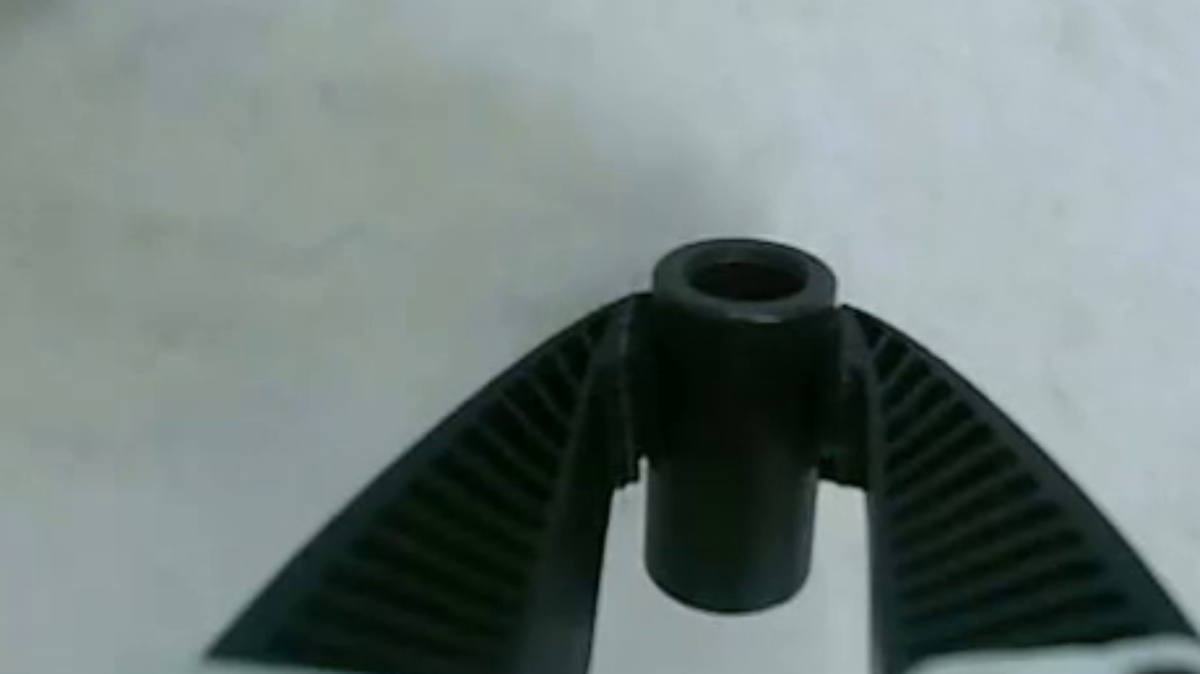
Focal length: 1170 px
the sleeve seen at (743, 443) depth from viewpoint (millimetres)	119
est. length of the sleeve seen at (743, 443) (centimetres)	4
